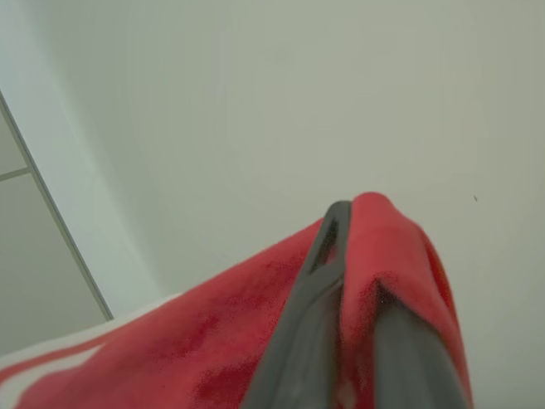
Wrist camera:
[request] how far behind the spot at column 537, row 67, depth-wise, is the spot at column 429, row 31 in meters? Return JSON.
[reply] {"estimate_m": 0.060}
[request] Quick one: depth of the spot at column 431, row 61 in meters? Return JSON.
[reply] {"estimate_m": 0.432}
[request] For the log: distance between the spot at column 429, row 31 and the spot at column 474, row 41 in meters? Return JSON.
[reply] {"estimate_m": 0.052}
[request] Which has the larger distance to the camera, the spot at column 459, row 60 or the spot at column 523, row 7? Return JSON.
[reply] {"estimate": "spot at column 459, row 60"}
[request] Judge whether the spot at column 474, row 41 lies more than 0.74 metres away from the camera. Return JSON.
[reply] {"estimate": false}
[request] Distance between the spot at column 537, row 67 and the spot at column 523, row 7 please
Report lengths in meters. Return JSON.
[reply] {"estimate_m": 0.061}
